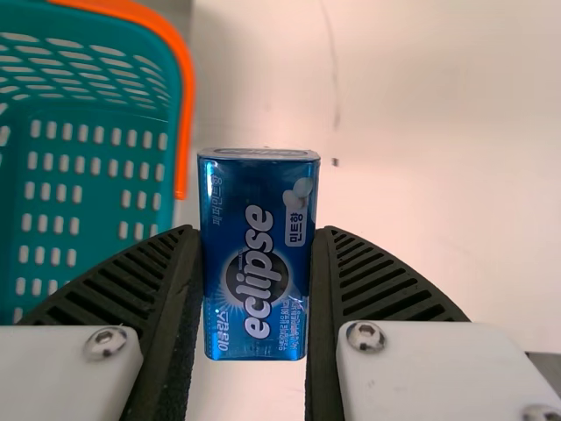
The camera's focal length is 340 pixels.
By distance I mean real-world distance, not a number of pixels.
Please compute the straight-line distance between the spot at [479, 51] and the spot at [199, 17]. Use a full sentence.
The straight-line distance between the spot at [479, 51] and the spot at [199, 17] is 0.244 m.
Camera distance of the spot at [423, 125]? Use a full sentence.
The depth of the spot at [423, 125] is 0.295 m.
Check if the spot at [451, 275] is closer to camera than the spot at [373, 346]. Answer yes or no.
No.
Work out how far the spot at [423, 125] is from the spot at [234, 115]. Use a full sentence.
The straight-line distance between the spot at [423, 125] and the spot at [234, 115] is 0.163 m.
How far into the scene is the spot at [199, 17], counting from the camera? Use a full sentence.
Along the camera's viewing axis, the spot at [199, 17] is 0.274 m out.
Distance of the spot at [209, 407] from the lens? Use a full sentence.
From the look of it, the spot at [209, 407] is 0.278 m from the camera.
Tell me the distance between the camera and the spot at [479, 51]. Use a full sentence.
From the lens, the spot at [479, 51] is about 0.301 m away.
